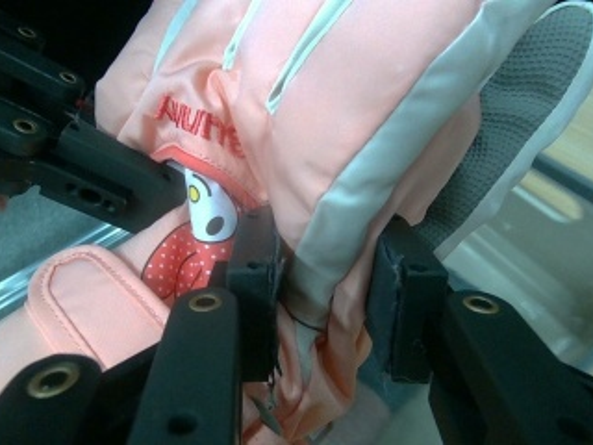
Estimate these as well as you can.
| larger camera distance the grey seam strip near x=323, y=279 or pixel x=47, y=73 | pixel x=47, y=73 |
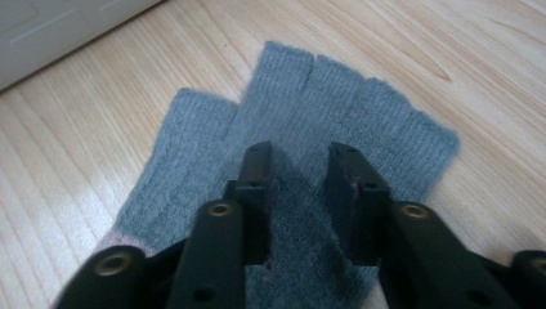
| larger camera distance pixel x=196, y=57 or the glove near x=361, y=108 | pixel x=196, y=57 |
